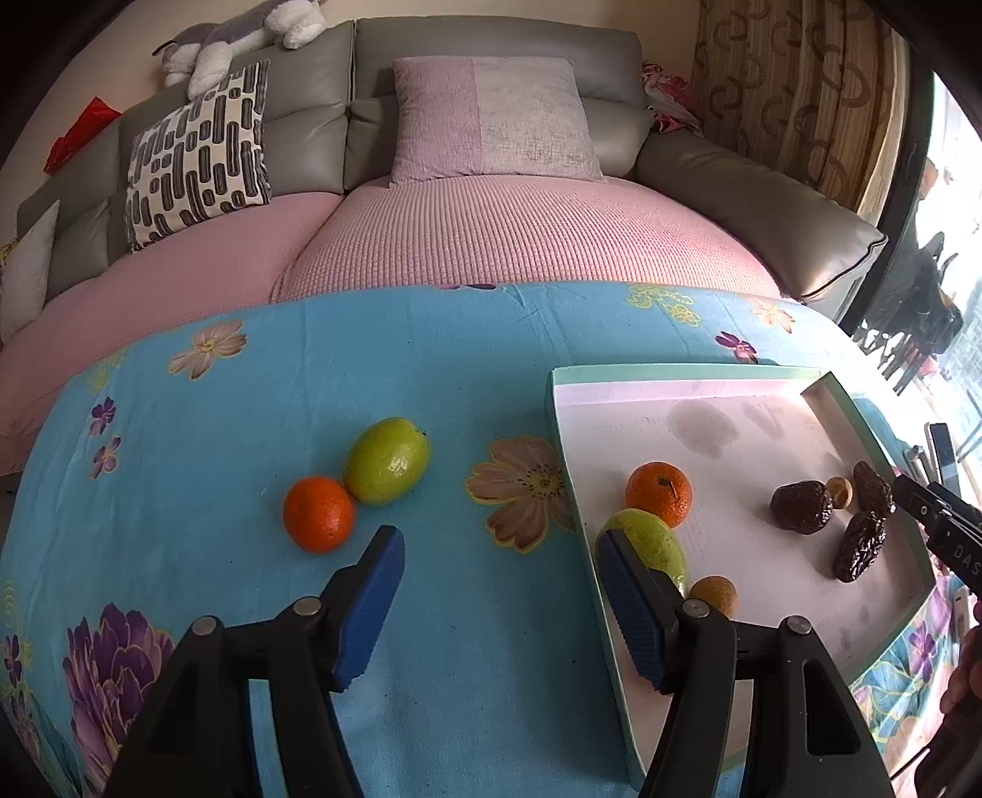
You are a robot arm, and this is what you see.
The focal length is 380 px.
Question: From this photo, how wide is the green fruit at (390, 455)?
Answer: Close to 48 millimeters.

Question: Is the tray at (741, 428) or the green fruit at (390, 455) the nearer one?
Answer: The green fruit is the nearer one.

Question: what is distance of the orange at (318, 508) to the camera
Answer: It's 162 millimeters away.

